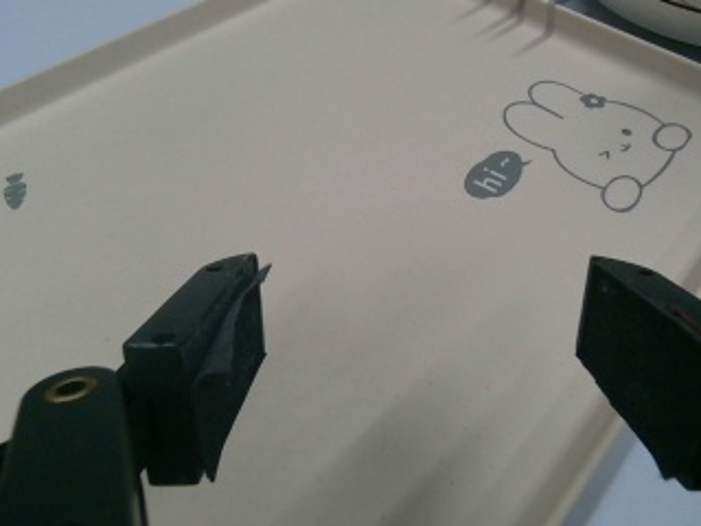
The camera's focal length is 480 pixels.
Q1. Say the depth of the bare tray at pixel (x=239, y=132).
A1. From the viewpoint of this photo, the bare tray at pixel (x=239, y=132) is 0.211 metres away.

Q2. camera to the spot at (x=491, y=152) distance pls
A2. The distance from the camera to the spot at (x=491, y=152) is 0.199 metres.

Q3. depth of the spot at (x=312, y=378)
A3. The distance between the lens and the spot at (x=312, y=378) is 0.147 metres.

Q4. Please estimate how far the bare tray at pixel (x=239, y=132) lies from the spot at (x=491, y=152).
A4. Straight-line distance, the bare tray at pixel (x=239, y=132) to the spot at (x=491, y=152): 0.110 metres.

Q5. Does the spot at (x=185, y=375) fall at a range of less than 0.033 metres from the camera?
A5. No

